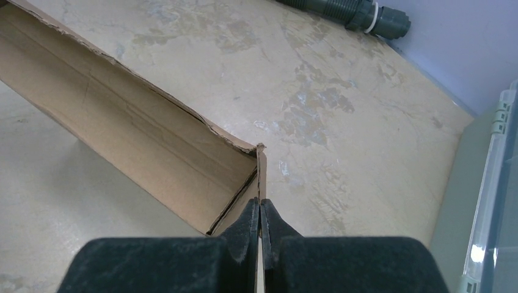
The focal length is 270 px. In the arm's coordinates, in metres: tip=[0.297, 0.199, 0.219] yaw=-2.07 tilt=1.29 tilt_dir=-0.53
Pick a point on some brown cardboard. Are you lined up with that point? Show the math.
Brown cardboard: pixel (196, 167)
Where the gripper would land if lowered straight down: (243, 245)
Gap right in the image ≈ -0.040 m
Gap up in the image ≈ 0.025 m
Image right, in the arm's axes = (cos(yaw), sin(yaw)) = (cos(-2.07), sin(-2.07)) = (-0.479, -0.878)
Image up, in the arm's axes = (-sin(yaw), cos(yaw)) = (0.878, -0.479)
Move = gap right × image right + gap up × image up = -0.040 × (-0.479, -0.878) + 0.025 × (0.878, -0.479) = (0.041, 0.023) m
Goal = tip + move = (0.297, 0.199) + (0.041, 0.023) = (0.338, 0.222) m
Length of the move = √(0.041² + 0.023²) = 0.047 m
Lined up (within 0.02 m)? 0.047 ≥ 0.02, so no
